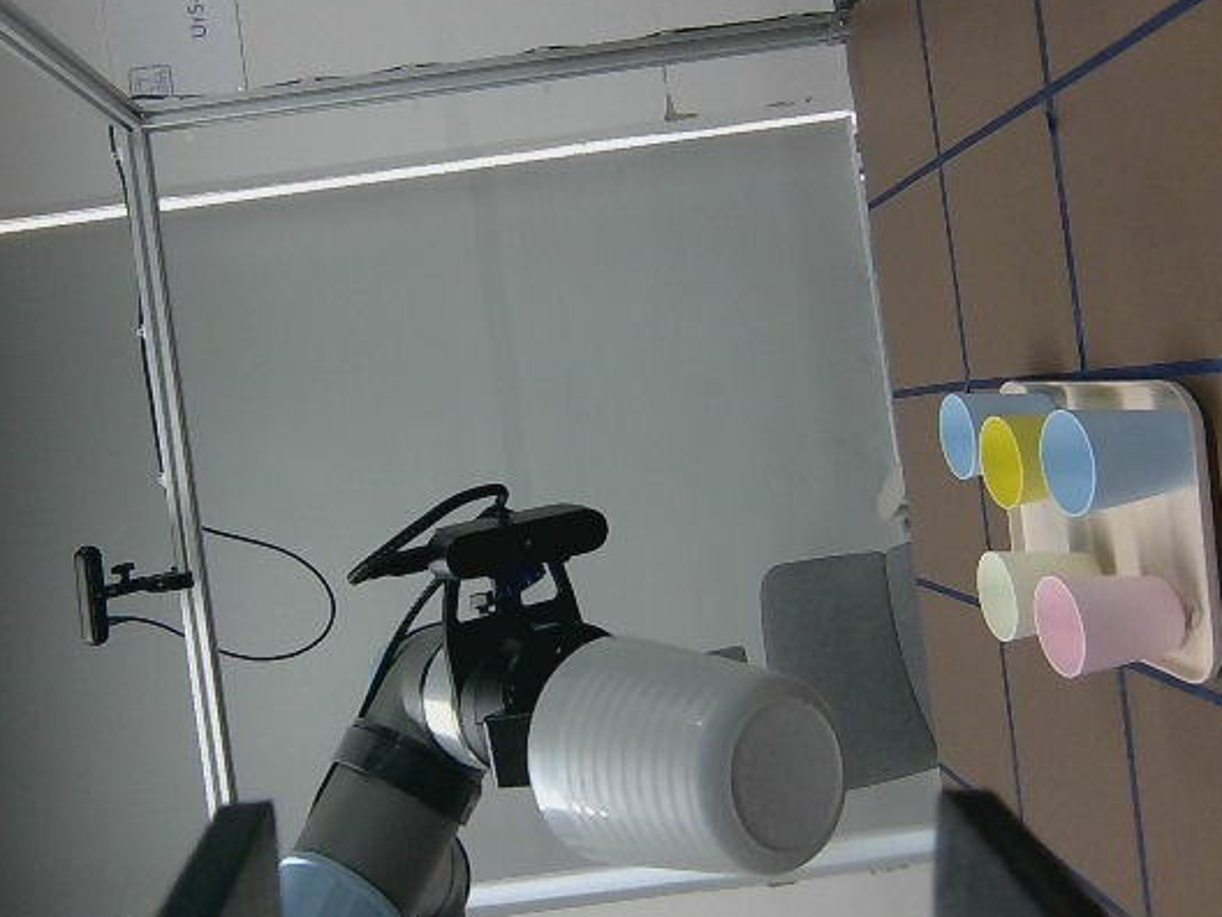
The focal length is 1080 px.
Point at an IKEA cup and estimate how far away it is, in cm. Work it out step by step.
Position in the image: (1100, 624)
Opposite edges: (1112, 577), (1112, 668)
Size in pixels = 668 − 577 = 91 px
Physical size ≈ 6.6 cm
Distance from the camera = focal length × physical size / size in pixels = 1080 × 6.6 / 91 = 78.3 cm
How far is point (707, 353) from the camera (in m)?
2.541
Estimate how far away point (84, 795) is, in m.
2.558
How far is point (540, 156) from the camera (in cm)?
255.5
